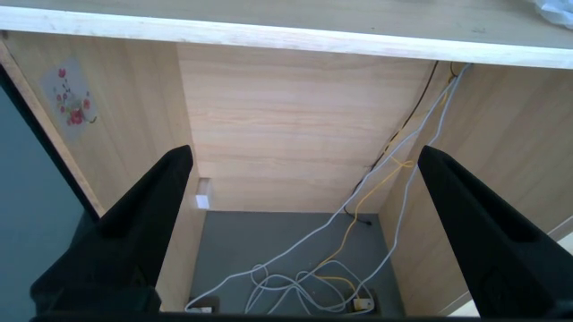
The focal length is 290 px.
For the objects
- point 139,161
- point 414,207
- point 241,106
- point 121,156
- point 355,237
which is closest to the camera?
point 121,156

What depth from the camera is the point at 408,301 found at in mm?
1019

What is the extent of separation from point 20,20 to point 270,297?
0.985m

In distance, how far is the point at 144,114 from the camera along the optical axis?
0.546 m

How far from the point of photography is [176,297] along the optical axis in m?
0.864

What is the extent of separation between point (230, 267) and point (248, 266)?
64 millimetres

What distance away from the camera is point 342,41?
0.775ft

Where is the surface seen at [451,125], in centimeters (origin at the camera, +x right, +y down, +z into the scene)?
(44.6, -12.2, 81.6)

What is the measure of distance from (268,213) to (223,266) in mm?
267

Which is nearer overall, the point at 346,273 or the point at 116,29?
the point at 116,29

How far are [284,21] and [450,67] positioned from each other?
70.9 centimetres

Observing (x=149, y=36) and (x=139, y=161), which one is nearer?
(x=149, y=36)

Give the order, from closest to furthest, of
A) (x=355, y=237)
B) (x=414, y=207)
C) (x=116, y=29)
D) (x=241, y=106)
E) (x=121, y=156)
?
(x=116, y=29) → (x=121, y=156) → (x=241, y=106) → (x=414, y=207) → (x=355, y=237)

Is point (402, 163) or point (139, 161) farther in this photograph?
point (402, 163)

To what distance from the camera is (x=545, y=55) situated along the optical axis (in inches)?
9.89

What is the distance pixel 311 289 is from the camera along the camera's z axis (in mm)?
1051

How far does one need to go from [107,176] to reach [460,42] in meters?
0.463

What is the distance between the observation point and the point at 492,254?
87mm

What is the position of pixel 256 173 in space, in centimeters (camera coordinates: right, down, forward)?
(-11.2, 1.5, 104.3)

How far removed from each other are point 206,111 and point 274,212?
53.8 cm

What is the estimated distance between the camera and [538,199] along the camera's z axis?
0.577 m

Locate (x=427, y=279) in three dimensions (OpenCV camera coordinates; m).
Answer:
(0.425, 0.336, 0.917)

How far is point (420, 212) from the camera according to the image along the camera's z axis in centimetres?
95.5
